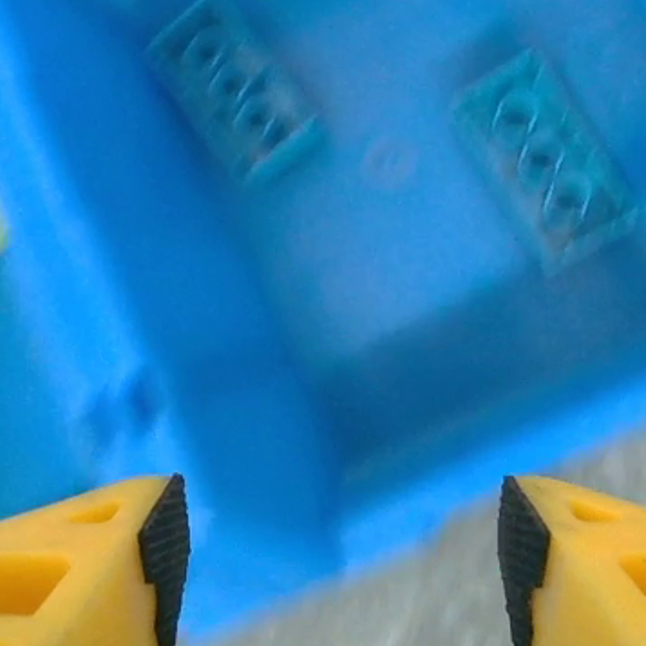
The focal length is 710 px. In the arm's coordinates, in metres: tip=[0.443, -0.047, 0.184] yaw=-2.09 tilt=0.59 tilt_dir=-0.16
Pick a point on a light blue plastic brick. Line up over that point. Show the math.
Light blue plastic brick: pixel (543, 158)
Spot straight below the gripper: (448, 385)
Gap right in the picture ≈ 0.033 m
Gap up in the picture ≈ 0.077 m
Picture right, in the arm's axes = (cos(yaw), sin(yaw)) = (cos(-2.09), sin(-2.09)) = (-0.496, -0.868)
Picture up, in the arm's axes = (-sin(yaw), cos(yaw)) = (0.868, -0.496)
Move = gap right × picture right + gap up × picture up = 0.033 × (-0.496, -0.868) + 0.077 × (0.868, -0.496) = (0.050, -0.067) m
New position = tip + move = (0.443, -0.047) + (0.050, -0.067) = (0.493, -0.114) m
Distance to move = √(0.050² + (-0.067)²) = 0.084 m
Lined up before the move (within 0.02 m)? 0.084 ≥ 0.02, so no
